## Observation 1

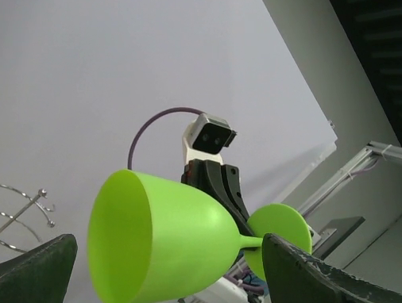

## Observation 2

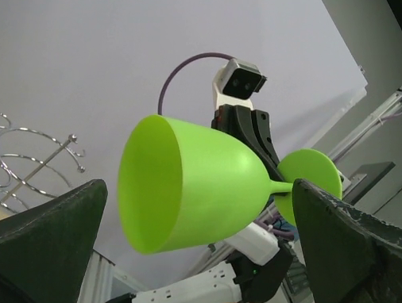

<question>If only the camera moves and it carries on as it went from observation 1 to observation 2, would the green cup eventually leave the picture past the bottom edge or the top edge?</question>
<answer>The top edge.</answer>
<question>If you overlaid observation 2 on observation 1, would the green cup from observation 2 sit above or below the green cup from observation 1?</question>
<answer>Above.</answer>
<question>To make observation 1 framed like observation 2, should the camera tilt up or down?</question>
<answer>Down.</answer>
